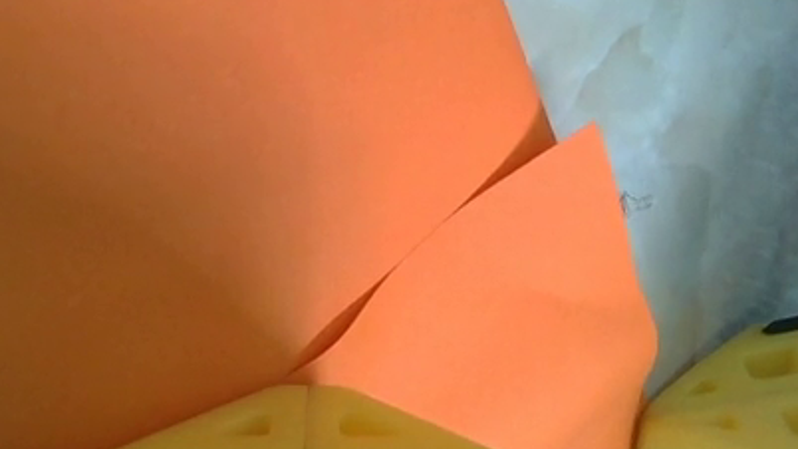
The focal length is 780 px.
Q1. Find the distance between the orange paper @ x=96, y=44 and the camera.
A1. Roughly 2.7 inches from the viewpoint.

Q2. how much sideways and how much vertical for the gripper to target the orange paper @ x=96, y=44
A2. Go 0.7 inches to the left and 2.0 inches up.

